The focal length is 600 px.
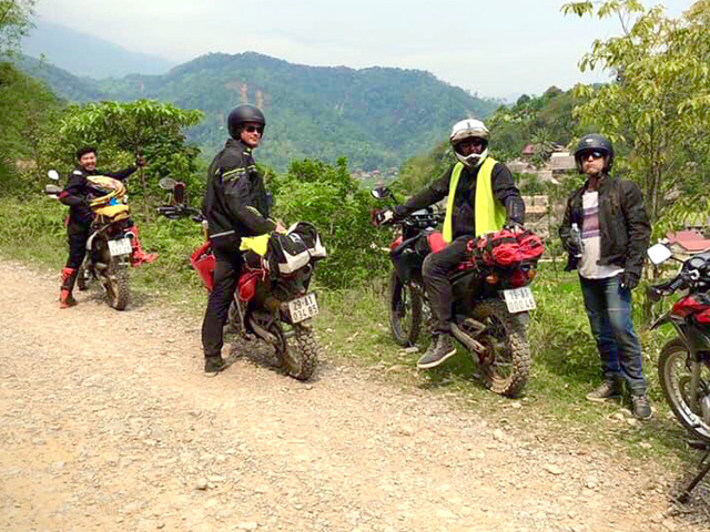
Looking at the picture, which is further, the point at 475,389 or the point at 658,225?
the point at 658,225

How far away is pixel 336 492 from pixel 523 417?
149cm

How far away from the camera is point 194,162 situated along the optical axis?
1434 centimetres

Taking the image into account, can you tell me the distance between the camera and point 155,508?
3.15 m

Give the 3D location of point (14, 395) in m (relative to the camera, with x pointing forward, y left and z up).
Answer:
(4.55, 2.41, -0.91)

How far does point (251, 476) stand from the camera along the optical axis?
3446mm

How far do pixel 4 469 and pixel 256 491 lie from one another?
142 centimetres

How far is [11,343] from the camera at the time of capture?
226 inches

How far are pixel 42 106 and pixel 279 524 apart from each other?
59.6 feet

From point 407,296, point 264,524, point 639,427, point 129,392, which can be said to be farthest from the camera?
point 407,296

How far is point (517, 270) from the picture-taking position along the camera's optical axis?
4.17 meters

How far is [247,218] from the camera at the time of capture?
179 inches

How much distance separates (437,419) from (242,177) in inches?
89.2

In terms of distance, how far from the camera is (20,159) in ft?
55.2

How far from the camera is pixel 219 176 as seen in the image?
15.3 ft

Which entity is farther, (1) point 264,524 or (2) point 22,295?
(2) point 22,295

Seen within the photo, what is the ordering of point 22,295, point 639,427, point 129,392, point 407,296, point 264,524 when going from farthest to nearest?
1. point 22,295
2. point 407,296
3. point 129,392
4. point 639,427
5. point 264,524

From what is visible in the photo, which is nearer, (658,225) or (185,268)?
(658,225)

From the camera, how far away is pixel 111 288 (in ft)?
22.9

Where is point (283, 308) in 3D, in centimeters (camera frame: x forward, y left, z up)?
(465, 53, -32)

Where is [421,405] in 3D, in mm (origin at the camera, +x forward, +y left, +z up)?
(4341, -477, -991)

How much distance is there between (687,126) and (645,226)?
1952mm

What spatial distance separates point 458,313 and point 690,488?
201cm
